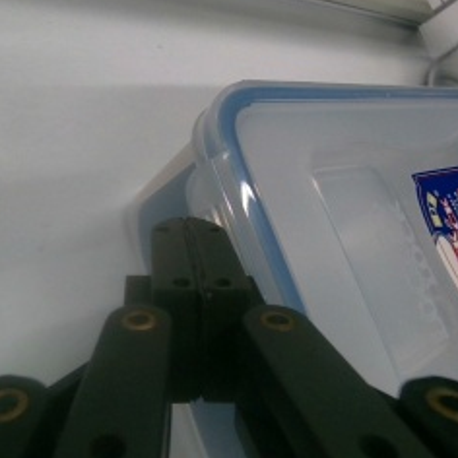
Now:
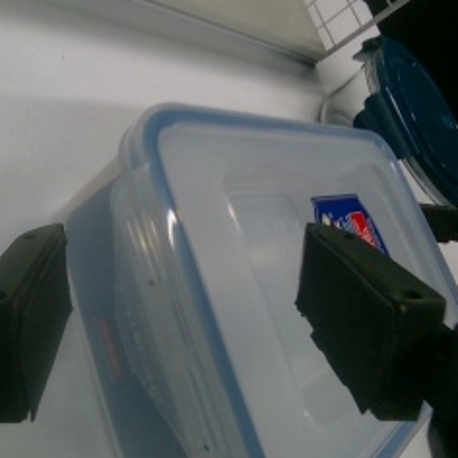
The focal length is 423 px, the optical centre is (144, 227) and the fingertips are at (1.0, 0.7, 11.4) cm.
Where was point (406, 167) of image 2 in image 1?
out of view
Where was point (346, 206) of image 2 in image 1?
[455, 181]
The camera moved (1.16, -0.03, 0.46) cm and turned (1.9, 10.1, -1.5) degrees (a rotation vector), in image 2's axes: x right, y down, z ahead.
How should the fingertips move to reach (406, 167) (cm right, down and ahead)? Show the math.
Match in image 1: out of view, so can't triangulate
Depth by eye ≈ 28.6 cm
Right of the camera ≈ 17.9 cm
Down from the camera ≈ -4.1 cm
Offset = (right, down, depth) − fingertips = (17.9, -4.1, 28.6) − (1.0, 0.7, 11.4) = (16.9, -4.8, 17.2) cm
Between the fingers? no
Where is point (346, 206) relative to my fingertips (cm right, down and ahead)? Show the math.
Match in image 1: (455, 181)
Lens distortion: too large to triangulate
Depth by eye ≈ 17.9 cm
Right of the camera = (x − centre x) × depth ÷ focal length = (346 − 144) × 17.9 ÷ 423 = 8.5 cm
Down from the camera = (y − centre y) × depth ÷ focal length = (206 − 227) × 17.9 ÷ 423 = -0.9 cm
Offset = (right, down, depth) − fingertips = (8.5, -0.9, 17.9) − (1.0, 0.7, 11.4) = (7.5, -1.6, 6.5) cm
Between the fingers? no
